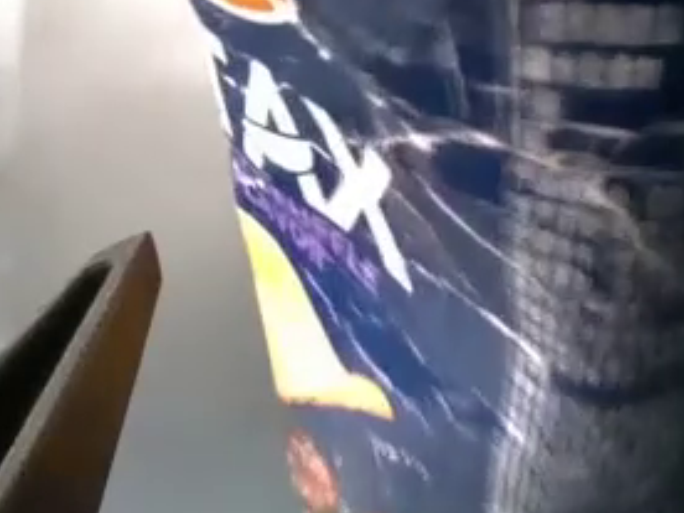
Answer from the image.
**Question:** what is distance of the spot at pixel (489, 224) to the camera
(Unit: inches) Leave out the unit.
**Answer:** 2.6

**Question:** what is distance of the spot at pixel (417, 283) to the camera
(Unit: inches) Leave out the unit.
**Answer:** 3.0

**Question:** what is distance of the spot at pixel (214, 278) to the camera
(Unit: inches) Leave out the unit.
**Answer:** 10.1

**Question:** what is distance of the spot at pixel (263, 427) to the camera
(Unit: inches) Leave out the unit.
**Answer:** 8.7

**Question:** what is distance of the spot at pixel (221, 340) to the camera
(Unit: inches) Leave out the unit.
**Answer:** 9.5

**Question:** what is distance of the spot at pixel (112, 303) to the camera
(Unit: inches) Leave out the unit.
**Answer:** 4.2

